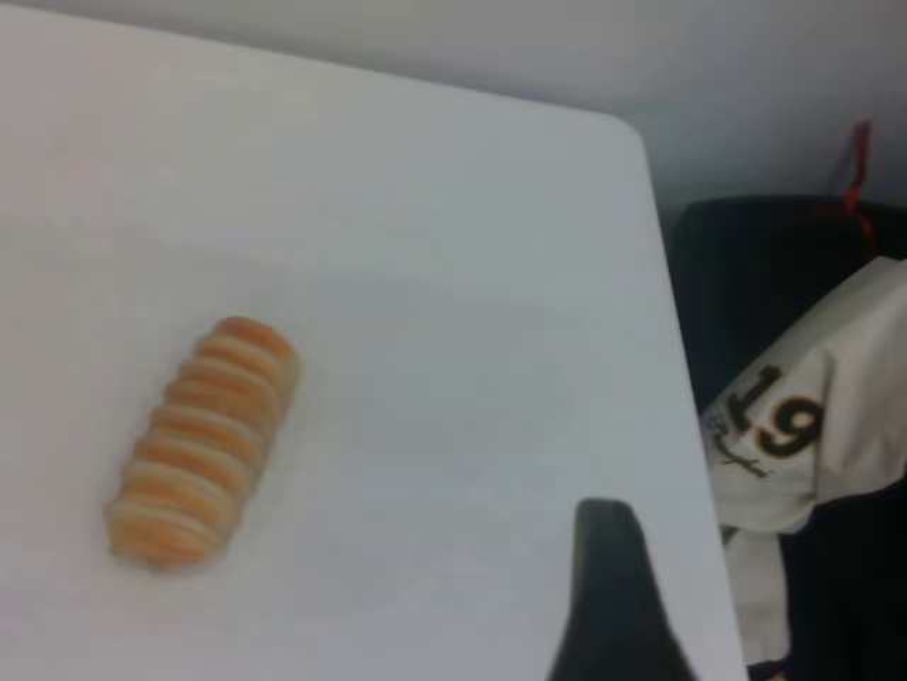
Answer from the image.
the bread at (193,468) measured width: 6 cm
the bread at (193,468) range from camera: 43 cm
